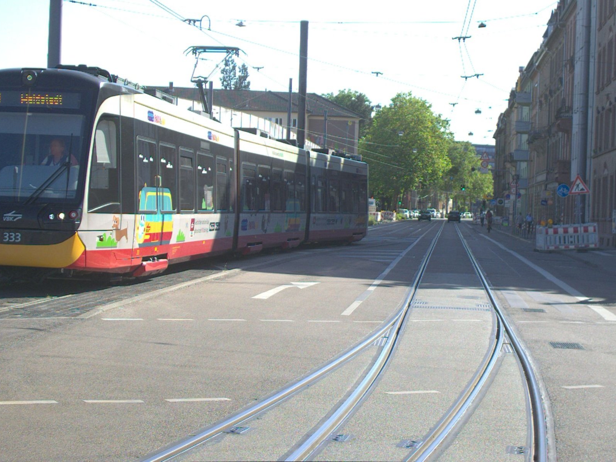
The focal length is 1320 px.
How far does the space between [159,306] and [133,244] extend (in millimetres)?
1936

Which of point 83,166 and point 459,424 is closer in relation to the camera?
point 459,424

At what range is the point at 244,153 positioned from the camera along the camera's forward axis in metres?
32.5

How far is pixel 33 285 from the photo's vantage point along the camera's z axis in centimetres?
2006

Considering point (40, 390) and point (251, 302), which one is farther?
point (251, 302)

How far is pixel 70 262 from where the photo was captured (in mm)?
19569

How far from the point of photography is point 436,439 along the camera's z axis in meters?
9.48

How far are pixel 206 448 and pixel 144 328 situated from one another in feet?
24.4

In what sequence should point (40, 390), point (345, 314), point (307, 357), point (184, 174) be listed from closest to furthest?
1. point (40, 390)
2. point (307, 357)
3. point (345, 314)
4. point (184, 174)

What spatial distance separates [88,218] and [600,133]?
185 ft

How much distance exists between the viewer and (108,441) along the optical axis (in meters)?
8.85

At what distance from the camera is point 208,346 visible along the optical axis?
14690 mm

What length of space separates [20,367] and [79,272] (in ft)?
24.4

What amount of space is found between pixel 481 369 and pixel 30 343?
187 inches

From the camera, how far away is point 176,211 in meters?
24.1

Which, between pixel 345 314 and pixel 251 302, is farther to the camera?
pixel 251 302

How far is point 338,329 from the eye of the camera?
687 inches

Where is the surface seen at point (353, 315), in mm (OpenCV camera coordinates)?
(676, 1235, 19502)

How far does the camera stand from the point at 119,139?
20970 mm

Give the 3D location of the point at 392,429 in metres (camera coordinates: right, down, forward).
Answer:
(0.64, 1.47, 9.88)

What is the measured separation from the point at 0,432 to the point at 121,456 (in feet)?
3.44

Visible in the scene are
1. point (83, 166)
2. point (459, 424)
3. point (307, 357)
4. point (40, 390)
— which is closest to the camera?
point (459, 424)

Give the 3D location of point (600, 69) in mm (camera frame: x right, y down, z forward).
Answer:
(15962, -8759, 72262)
